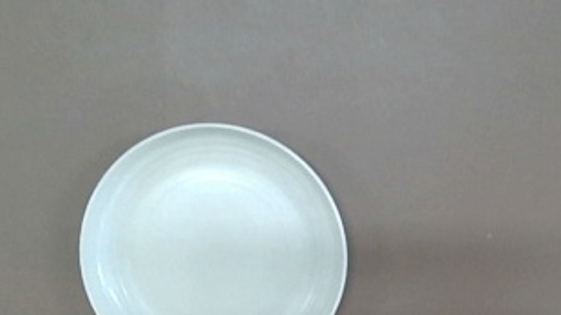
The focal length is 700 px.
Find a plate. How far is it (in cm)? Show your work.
Location: (212, 247)
Edge pixels: (80, 254), (346, 254)
Size in pixels = 346 - 80 = 266 px
Physical size ≈ 19.8 cm
Distance = focal length × physical size / size in pixels = 700 × 19.8 / 266 = 52.1 cm
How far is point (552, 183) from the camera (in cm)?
53.3
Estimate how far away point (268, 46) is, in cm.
51.3
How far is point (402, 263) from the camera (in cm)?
54.4
